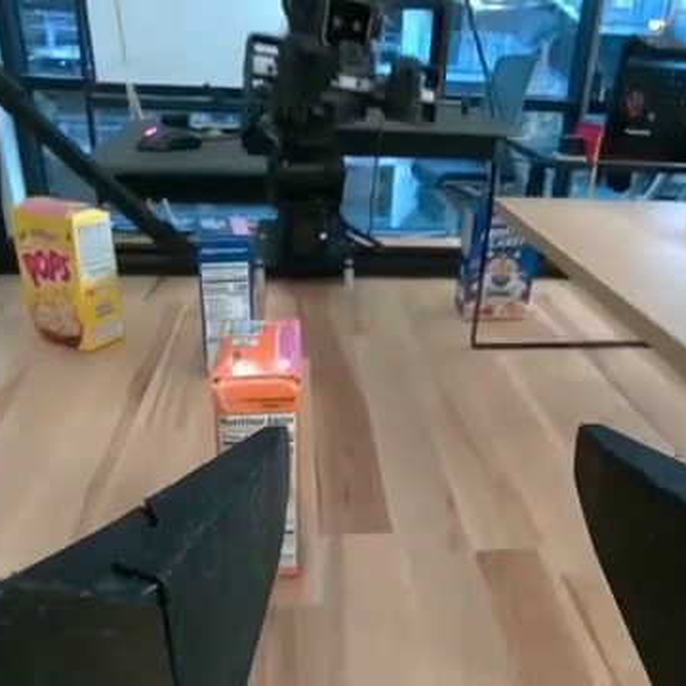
From the tips of the fingers, how far forward along the approach axis is the orange box at (x=258, y=364)? Give it in inches. 6.7
How far left or right of the fingertips is the orange box at (x=258, y=364)? Give it in inches. left: 2.7
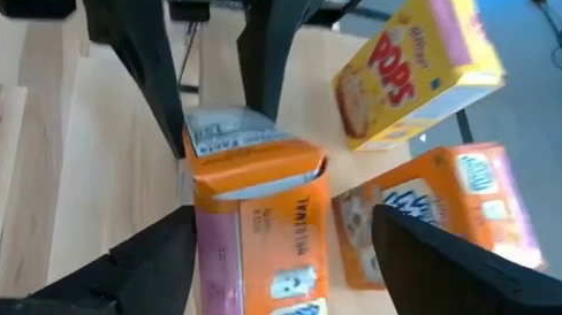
How far left or right of the fingertips is the orange cereal box at (x=258, y=167)? Give it in inches. left: 0.4
